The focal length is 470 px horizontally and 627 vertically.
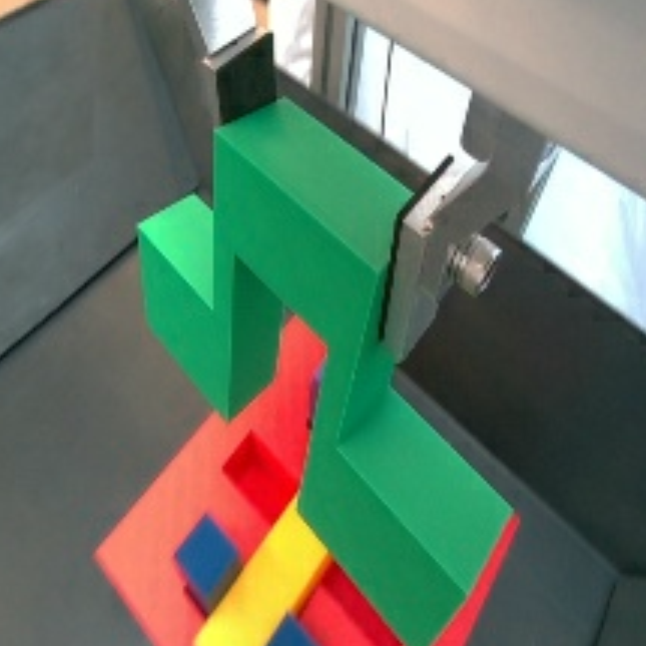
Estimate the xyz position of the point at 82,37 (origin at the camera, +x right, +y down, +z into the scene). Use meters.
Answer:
(-0.266, -0.237, 0.508)

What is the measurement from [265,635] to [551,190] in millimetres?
372

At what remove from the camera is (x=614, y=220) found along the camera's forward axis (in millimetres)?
408

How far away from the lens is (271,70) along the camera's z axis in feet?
0.49

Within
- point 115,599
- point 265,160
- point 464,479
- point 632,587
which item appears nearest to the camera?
point 265,160

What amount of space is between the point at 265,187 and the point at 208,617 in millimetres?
252

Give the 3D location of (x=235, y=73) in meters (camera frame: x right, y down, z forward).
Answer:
(-0.026, -0.055, 0.139)

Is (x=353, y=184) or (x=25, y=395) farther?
(x=25, y=395)

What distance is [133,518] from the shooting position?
1.122 ft

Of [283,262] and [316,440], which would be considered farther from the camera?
[316,440]

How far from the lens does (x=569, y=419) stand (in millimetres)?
398

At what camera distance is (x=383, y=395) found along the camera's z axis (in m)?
0.17

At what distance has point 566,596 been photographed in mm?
399

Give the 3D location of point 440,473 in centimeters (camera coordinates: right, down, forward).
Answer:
(3.9, 3.8, 15.8)

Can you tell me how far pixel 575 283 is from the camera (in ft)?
1.19

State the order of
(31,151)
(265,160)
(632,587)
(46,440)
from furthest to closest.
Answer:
(31,151), (46,440), (632,587), (265,160)

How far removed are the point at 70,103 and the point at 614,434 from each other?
0.57 metres

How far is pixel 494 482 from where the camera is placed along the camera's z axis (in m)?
0.44

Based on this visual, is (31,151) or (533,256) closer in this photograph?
(533,256)

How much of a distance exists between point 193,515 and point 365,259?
0.923ft

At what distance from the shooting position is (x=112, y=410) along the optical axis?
0.44 m

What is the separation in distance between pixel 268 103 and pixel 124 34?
1.567 ft

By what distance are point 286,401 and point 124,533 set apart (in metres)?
0.15
